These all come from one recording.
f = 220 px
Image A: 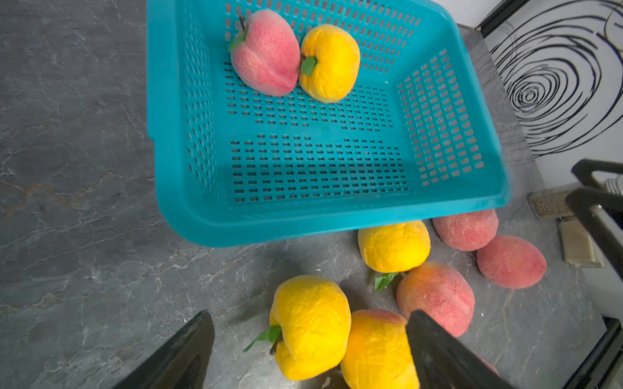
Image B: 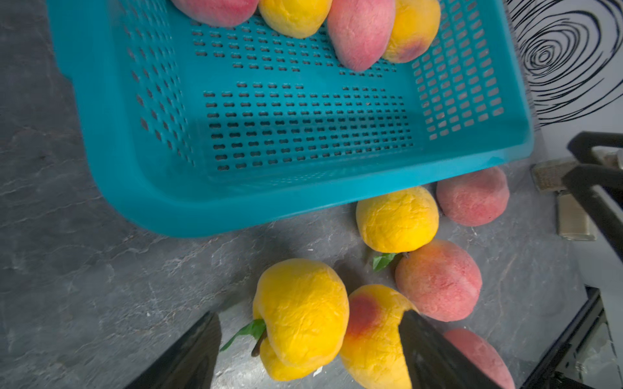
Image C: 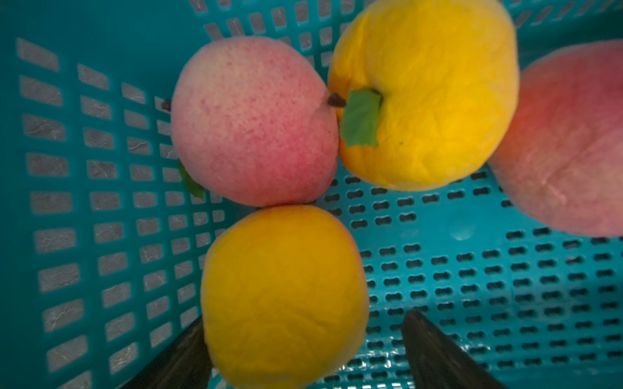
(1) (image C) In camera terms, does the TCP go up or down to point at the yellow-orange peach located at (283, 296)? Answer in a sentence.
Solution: It has to go up to point at the yellow-orange peach located at (283, 296).
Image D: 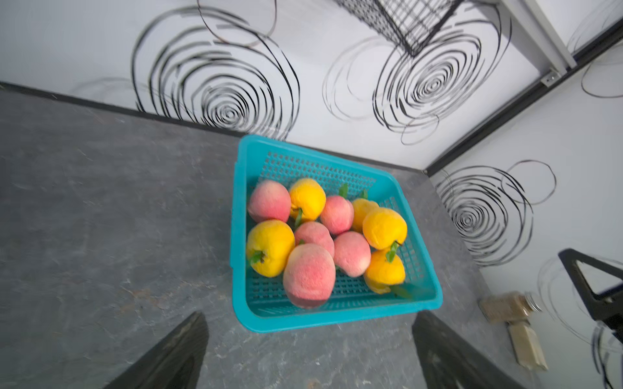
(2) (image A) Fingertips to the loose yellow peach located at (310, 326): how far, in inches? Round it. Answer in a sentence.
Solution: It measures 3 inches.
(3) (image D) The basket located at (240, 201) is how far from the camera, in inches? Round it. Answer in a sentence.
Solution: It's 11 inches away.
